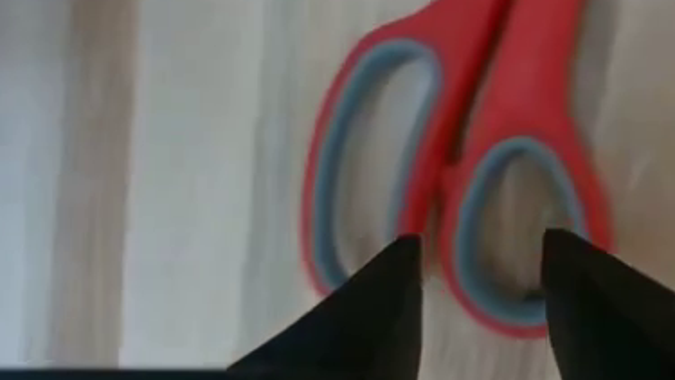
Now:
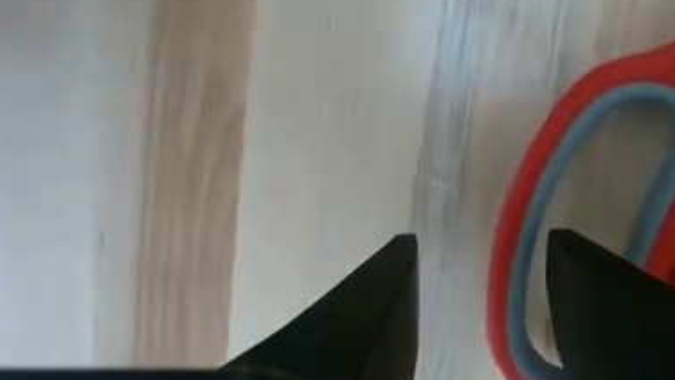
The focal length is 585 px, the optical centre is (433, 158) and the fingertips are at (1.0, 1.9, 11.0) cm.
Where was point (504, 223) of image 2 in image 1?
[313, 161]
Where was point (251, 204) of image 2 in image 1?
[139, 169]
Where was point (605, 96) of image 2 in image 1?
[372, 51]
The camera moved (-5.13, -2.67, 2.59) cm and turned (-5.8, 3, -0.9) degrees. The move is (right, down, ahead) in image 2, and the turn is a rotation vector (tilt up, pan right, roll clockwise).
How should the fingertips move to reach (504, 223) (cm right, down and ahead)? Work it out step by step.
In image 1: (313, 161)
Lens distortion: small
With the camera's turn undone = (313, 161) rotated by (5.8, -3, 0.9) degrees = (280, 99)
Shift in x = 280 - 504 = -224 px
Pixels from centre = 280 - 433 = -153 px
Depth = (focal length · move right - pixels from centre · move ahead) / shift = (585 · (-5.13) - (-153) · 2.59) / (-224) = (-3001.05 - (-396.27)) / (-224) = -2604.78 / (-224) = 11.6 cm
Right of the camera = (x - centre x) · depth / focal length = (504 - 433) · 11.6 / 585 = 1.4 cm
Down from the camera = (y - centre y) · depth / focal length = (223 - 158) · 11.6 / 585 = 1.3 cm
From the fingertips = (right, down, depth) - fingertips = (1.4, 1.3, 11.6) - (1.0, 1.9, 11.0) = (0.4, -0.6, 0.6) cm
Between the fingers? maybe
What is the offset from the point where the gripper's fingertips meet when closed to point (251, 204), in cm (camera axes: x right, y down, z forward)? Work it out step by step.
In image 1: (139, 169)
Lens distortion: small
With the camera's turn undone = (139, 169) rotated by (5.8, -3, 0.9) degrees = (99, 104)
Shift in x = 99 - 251 = -152 px
Pixels from centre = 99 - 433 = -334 px
Depth = (focal length · move right - pixels from centre · move ahead) / shift = (585 · (-5.13) - (-334) · 2.59) / (-152) = (-3001.05 - (-865.06)) / (-152) = -2135.99 / (-152) = 14.1 cm
Right of the camera = (x - centre x) · depth / focal length = (251 - 433) · 14.1 / 585 = -4.4 cm
Down from the camera = (y - centre y) · depth / focal length = (204 - 158) · 14.1 / 585 = 1.1 cm
From the fingertips = (right, down, depth) - fingertips = (-4.4, 1.1, 14.1) - (1.0, 1.9, 11.0) = (-5.4, -0.8, 3.1) cm
Between the fingers? no
